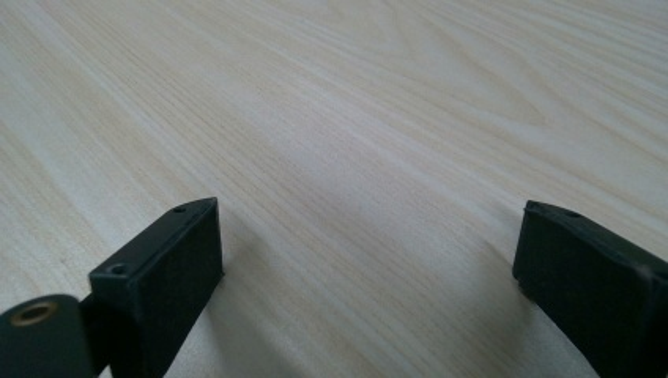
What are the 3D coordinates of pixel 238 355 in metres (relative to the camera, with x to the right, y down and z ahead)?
(-0.024, 0.043, 0.088)

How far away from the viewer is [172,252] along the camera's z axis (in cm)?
6.4

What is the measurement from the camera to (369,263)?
0.100 meters

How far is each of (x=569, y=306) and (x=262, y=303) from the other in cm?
7.3

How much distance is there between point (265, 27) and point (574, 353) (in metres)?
0.160

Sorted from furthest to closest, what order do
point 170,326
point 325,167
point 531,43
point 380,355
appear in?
point 531,43 > point 325,167 > point 380,355 > point 170,326

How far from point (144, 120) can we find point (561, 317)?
0.459ft

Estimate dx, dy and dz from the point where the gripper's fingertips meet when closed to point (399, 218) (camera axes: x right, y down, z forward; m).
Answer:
(0.012, 0.003, -0.006)

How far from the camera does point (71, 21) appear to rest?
0.502ft

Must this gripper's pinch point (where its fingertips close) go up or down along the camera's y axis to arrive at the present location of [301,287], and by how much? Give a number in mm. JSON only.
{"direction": "down", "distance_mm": 21}

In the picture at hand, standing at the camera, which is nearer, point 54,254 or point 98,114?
point 54,254

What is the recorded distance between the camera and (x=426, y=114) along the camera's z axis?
127mm

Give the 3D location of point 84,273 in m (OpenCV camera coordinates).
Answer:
(-0.072, 0.025, 0.098)

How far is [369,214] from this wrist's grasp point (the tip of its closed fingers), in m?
0.006

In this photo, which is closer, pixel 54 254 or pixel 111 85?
pixel 54 254

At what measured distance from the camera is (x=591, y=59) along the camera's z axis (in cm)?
14.1

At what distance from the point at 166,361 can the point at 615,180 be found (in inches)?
5.47

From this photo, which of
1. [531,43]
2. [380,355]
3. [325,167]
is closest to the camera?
[380,355]

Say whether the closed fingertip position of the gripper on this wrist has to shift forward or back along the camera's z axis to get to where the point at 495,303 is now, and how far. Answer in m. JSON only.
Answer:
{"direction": "back", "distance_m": 0.018}

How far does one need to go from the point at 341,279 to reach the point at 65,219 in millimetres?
88

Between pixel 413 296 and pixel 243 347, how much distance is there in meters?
0.047

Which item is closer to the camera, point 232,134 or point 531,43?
point 232,134

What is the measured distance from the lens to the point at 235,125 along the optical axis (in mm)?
125

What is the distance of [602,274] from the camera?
61 mm

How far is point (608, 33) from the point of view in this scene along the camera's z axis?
0.149 m

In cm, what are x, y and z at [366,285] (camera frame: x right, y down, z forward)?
(0.9, 2.7, 9.6)

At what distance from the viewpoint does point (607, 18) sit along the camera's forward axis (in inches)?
6.05
